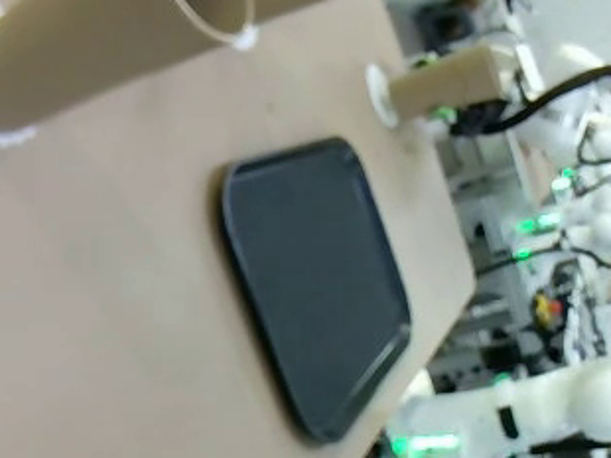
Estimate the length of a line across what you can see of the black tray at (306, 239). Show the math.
Real span ≈ 26.3 cm
Opposite edges: (278, 154), (362, 407)
Apparent span = √((362 - 278)² + (407 - 154)²) = 267 px
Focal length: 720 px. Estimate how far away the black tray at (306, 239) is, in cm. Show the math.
Depth = focal length × real span / apparent span = 720 × 26.3 / 267 = 70.9 cm
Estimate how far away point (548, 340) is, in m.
2.57
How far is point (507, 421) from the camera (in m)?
1.12
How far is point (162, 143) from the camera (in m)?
0.52
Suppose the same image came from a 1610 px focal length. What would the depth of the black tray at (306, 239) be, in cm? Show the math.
Depth = focal length × real span / apparent span = 1610 × 26.3 / 267 = 158.6 cm
